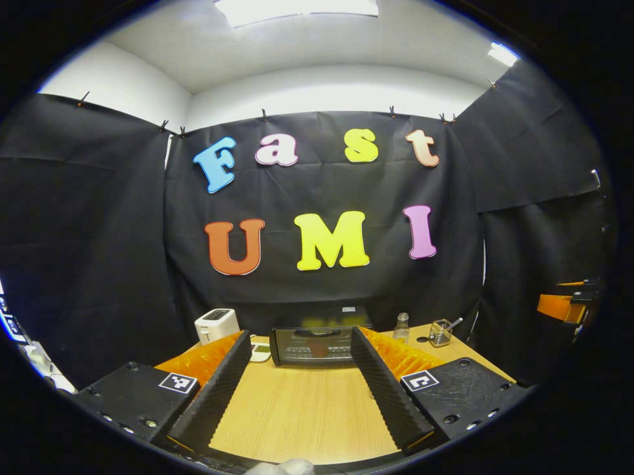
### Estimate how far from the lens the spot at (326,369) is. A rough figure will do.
22 in.

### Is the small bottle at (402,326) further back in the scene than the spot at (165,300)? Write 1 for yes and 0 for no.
0

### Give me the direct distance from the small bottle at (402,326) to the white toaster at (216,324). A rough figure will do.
26 in.

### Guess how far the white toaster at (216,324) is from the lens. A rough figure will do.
26 in.

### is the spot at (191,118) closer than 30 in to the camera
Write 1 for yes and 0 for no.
0

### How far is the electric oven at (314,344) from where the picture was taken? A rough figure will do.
23 in.

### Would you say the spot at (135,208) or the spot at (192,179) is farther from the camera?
The spot at (192,179).

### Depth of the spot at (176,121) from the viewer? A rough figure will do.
45 in.

